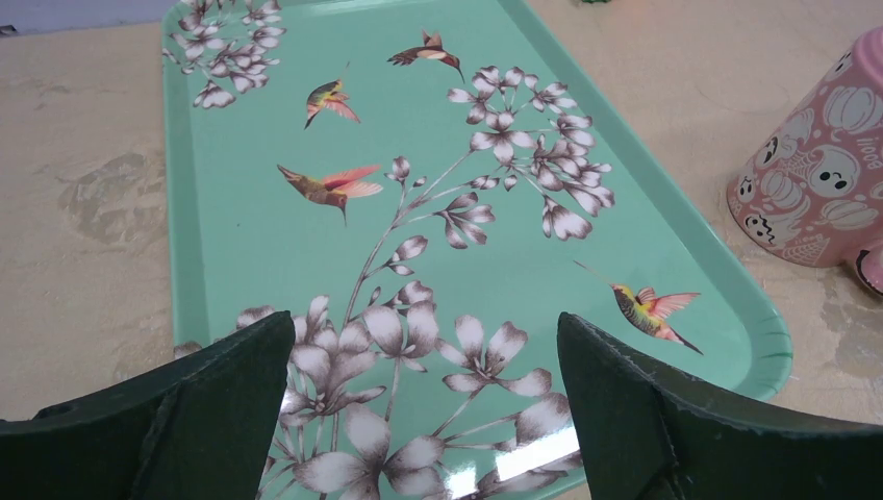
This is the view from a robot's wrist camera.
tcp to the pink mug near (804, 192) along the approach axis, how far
0.116 m.
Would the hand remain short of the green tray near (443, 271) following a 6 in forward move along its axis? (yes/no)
No.
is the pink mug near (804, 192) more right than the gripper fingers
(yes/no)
Yes.
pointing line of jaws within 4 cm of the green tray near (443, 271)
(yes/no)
No.
